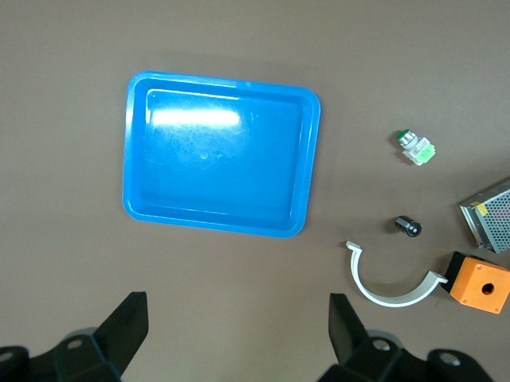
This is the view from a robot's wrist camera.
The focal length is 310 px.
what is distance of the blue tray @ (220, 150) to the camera ~56.5cm
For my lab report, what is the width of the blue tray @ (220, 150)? ~32.8cm
